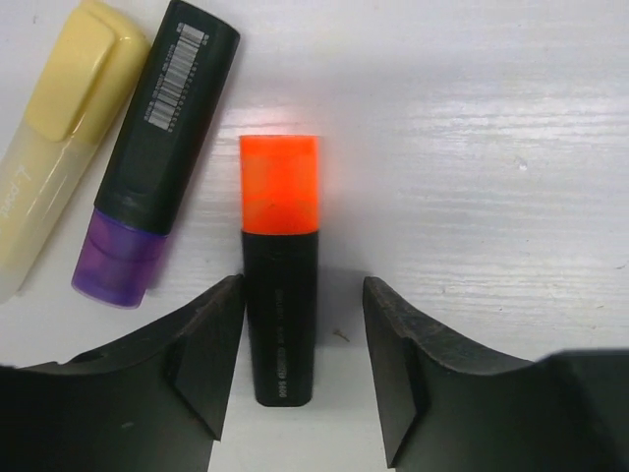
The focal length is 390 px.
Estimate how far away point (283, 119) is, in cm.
13.1
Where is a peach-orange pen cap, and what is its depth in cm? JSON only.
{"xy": [278, 164], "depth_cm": 11.7}
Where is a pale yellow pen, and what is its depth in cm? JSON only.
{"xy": [92, 69], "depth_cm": 11.3}
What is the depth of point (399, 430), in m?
0.089
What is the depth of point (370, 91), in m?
0.127
